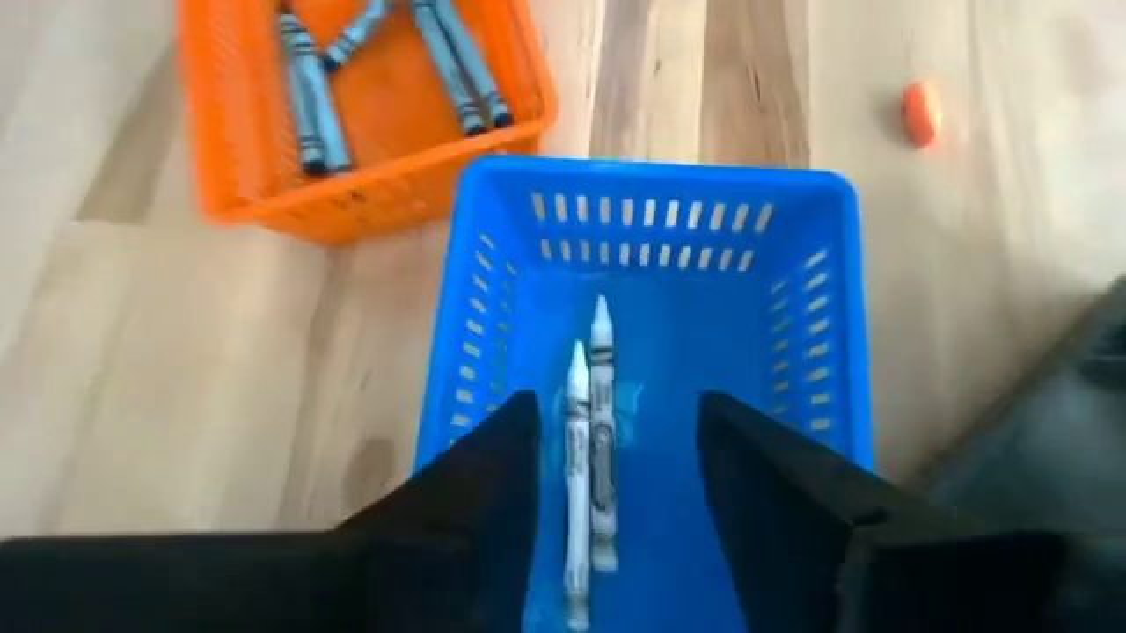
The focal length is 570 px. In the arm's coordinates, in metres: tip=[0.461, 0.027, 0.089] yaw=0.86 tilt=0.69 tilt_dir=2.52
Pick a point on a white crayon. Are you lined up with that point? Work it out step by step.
White crayon: pixel (604, 429)
Where the gripper would land if lowered straight down: (624, 455)
Offset right in the picture: about -0.007 m
Offset up in the picture: about 0.008 m
Picture right, in the arm's axes = (cos(yaw), sin(yaw)) = (cos(0.86), sin(0.86)) = (0.652, 0.758)
Picture up, in the arm's axes = (-sin(yaw), cos(yaw)) = (-0.758, 0.652)
Move = offset right * picture right + offset up * picture up = -0.007 * (0.652, 0.758) + 0.008 * (-0.758, 0.652) = (-0.011, 0.000) m
Target = tip + move = (0.461, 0.027) + (-0.011, 0.000) = (0.450, 0.027) m
Distance to move = sqrt((-0.011)^2 + 0.000^2) = 0.011 m
Lined up (within 0.02 m)? 0.011 < 0.02, so yes
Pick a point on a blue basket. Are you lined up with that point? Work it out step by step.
Blue basket: pixel (713, 248)
Where the gripper would land if lowered straight down: (624, 455)
Offset right in the picture: about 0.032 m
Offset up in the picture: about 0.067 m
Picture right, in the arm's axes = (cos(yaw), sin(yaw)) = (cos(0.86), sin(0.86)) = (0.652, 0.758)
Picture up, in the arm's axes = (-sin(yaw), cos(yaw)) = (-0.758, 0.652)
Move = offset right * picture right + offset up * picture up = 0.032 * (0.652, 0.758) + 0.067 * (-0.758, 0.652) = (-0.030, 0.068) m
Target = tip + move = (0.461, 0.027) + (-0.030, 0.068) = (0.431, 0.095) m
Distance to move = sqrt((-0.030)^2 + 0.068^2) = 0.074 m
Lined up (within 0.02 m)? 0.074 >= 0.02, so no
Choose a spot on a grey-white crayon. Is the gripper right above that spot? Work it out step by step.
Grey-white crayon: pixel (428, 25)
Where the gripper would land if lowered straight down: (624, 455)
Offset right in the picture: about -0.078 m
Offset up in the picture: about 0.175 m
Picture right, in the arm's axes = (cos(yaw), sin(yaw)) = (cos(0.86), sin(0.86)) = (0.652, 0.758)
Picture up, in the arm's axes = (-sin(yaw), cos(yaw)) = (-0.758, 0.652)
Move = offset right * picture right + offset up * picture up = -0.078 * (0.652, 0.758) + 0.175 * (-0.758, 0.652) = (-0.184, 0.055) m
Target = tip + move = (0.461, 0.027) + (-0.184, 0.055) = (0.277, 0.082) m
Distance to move = sqrt((-0.184)^2 + 0.055^2) = 0.192 m
Lined up (within 0.02 m)? 0.192 >= 0.02, so no
